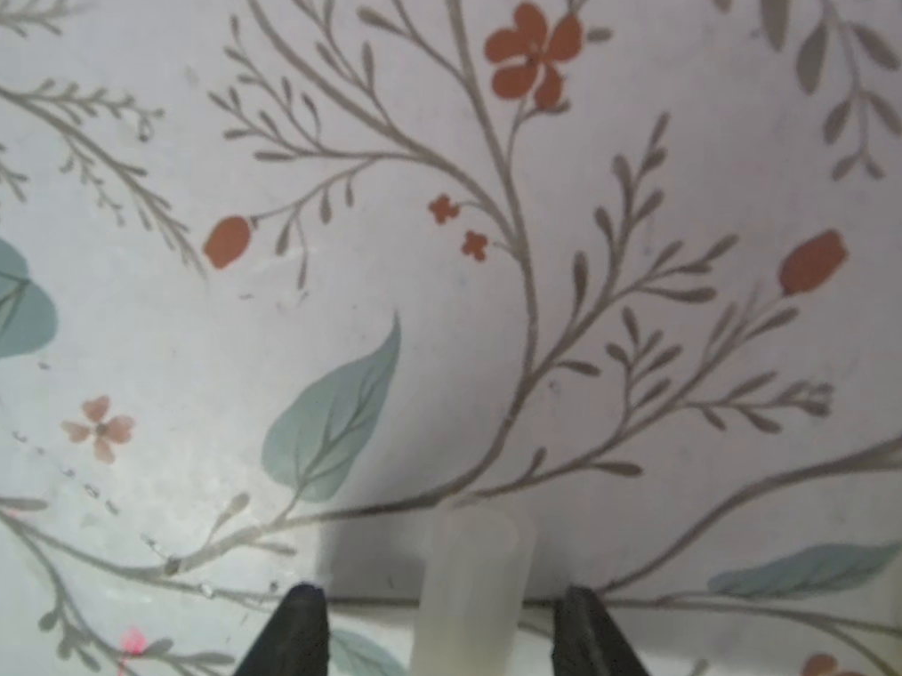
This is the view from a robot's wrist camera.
How much should the end effector move right or left, up or down, and forward or back to get to the whitish translucent pen cap at (x=479, y=531)?
right: 0.2 in, up: 0.5 in, forward: 0.2 in
